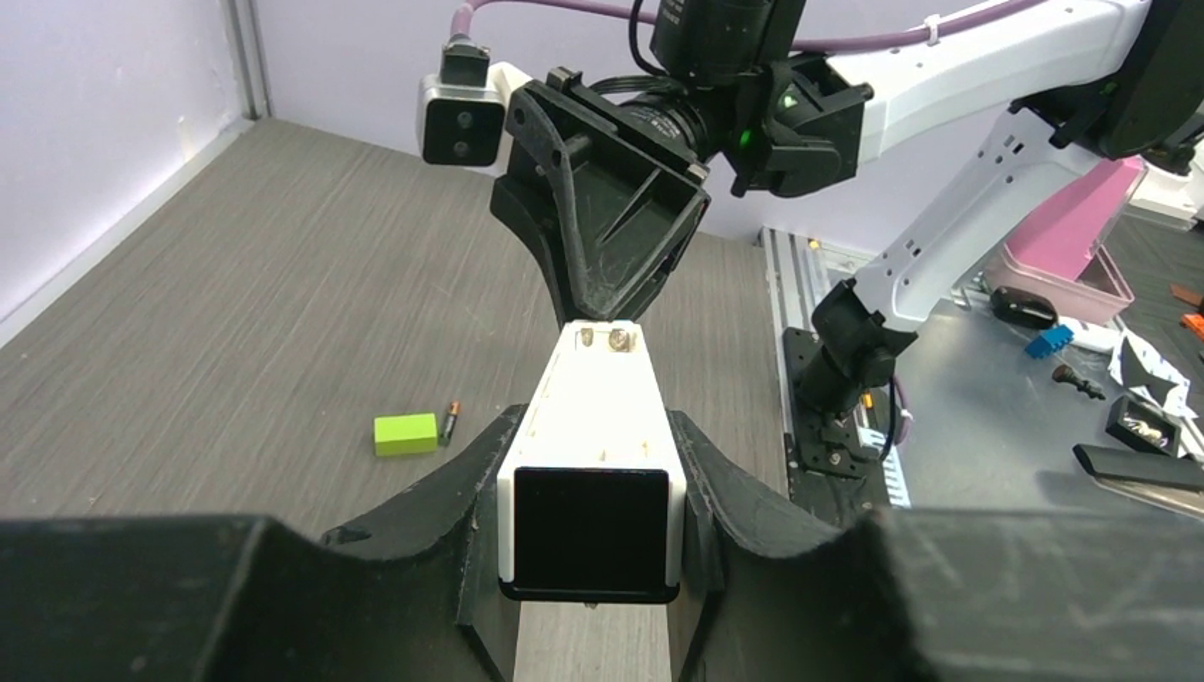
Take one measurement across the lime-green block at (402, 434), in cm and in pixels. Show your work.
Real size ≈ 4.9 cm
Opposite edges: (376, 437), (436, 432)
Size in the image = √((436 - 376)² + (437 - 432)²) = 60 px
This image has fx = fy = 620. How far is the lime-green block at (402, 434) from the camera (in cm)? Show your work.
Distance from the camera = focal length · real size / size in the image = 620 · 4.9 / 60 = 50.6 cm
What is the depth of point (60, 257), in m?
0.583
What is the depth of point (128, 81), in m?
0.622
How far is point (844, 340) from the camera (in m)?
0.583
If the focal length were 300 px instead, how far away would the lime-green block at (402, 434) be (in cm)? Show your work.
Distance from the camera = focal length · real size / size in the image = 300 · 4.9 / 60 = 24.5 cm
